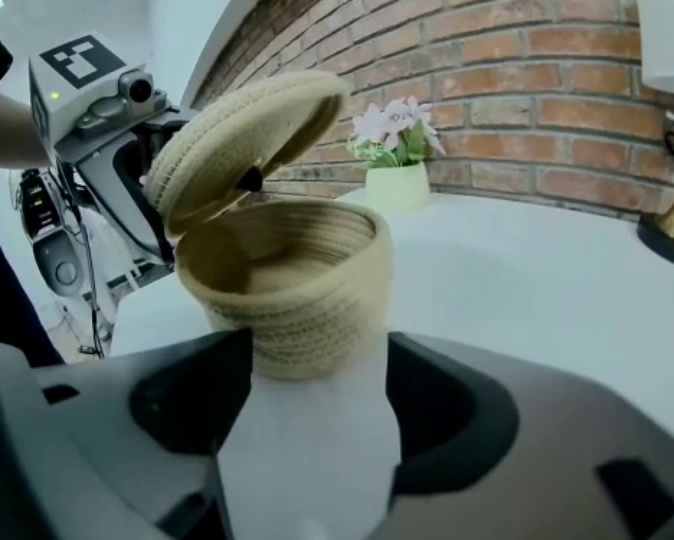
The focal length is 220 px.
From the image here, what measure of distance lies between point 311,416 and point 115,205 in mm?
175

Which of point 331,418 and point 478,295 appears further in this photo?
point 478,295

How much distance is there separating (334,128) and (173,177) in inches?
23.43

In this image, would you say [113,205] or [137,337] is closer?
[113,205]

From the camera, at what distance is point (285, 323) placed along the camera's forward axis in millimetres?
104

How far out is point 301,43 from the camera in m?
0.426

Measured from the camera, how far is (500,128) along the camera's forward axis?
29.5cm

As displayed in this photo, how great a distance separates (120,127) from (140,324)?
226 mm

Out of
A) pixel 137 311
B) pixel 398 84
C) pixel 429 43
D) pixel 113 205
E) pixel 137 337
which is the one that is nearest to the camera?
pixel 113 205

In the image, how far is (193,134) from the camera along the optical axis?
7.2 centimetres

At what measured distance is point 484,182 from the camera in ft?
1.218

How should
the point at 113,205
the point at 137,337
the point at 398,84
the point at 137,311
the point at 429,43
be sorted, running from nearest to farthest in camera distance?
1. the point at 113,205
2. the point at 137,337
3. the point at 137,311
4. the point at 429,43
5. the point at 398,84

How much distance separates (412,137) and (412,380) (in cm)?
37.9

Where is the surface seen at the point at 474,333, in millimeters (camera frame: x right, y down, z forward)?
(109, 53, 161)

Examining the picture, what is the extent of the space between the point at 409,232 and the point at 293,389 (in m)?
0.263

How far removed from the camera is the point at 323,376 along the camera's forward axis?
0.149 metres

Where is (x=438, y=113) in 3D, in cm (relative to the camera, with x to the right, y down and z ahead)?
(21.5, -30.6, 35.1)

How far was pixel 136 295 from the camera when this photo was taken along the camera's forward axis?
26.0cm

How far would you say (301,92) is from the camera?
0.263ft

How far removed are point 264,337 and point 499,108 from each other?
1.585 ft

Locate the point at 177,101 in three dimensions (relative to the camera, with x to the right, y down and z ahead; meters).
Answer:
(-1.214, -1.256, 1.081)

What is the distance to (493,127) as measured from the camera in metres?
0.301

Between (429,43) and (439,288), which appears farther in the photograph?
(429,43)
